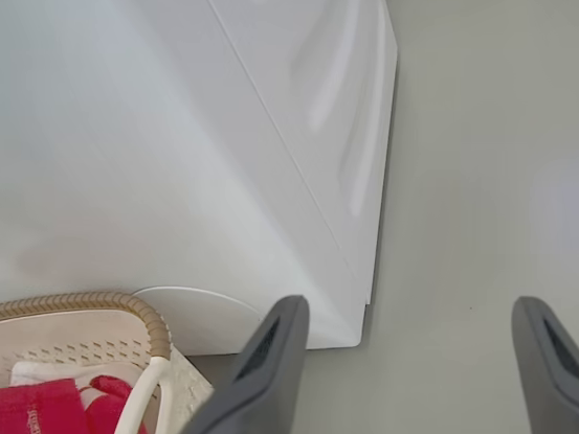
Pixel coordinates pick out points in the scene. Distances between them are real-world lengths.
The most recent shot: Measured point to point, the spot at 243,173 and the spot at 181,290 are 12.6 cm apart.
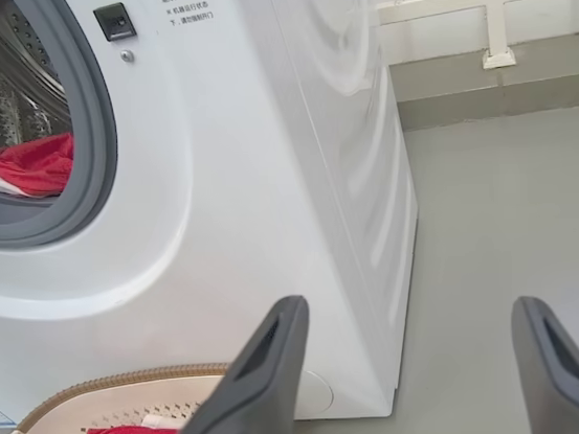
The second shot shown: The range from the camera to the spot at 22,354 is 60.6 cm.
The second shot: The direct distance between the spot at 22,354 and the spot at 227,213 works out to 34.0 cm.
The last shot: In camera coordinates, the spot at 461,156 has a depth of 94.4 cm.
